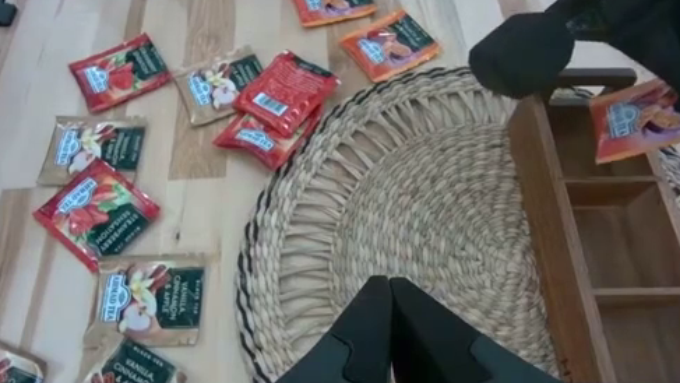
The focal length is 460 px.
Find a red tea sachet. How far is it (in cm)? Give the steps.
Location: (122, 73)
Endpoints: (82, 89), (159, 56)
Apparent size = sqrt((159 - 82)^2 + (89 - 56)^2) = 84 px
Actual size ≈ 7.2 cm
Depth = focal length * actual size / apparent size = 460 * 7.2 / 84 = 39.4 cm
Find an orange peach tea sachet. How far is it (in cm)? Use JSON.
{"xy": [391, 45], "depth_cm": 42.4}
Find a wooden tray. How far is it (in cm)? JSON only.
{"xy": [637, 330], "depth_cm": 29.9}
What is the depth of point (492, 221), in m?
0.343
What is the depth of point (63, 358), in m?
0.298
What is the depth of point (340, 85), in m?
0.404
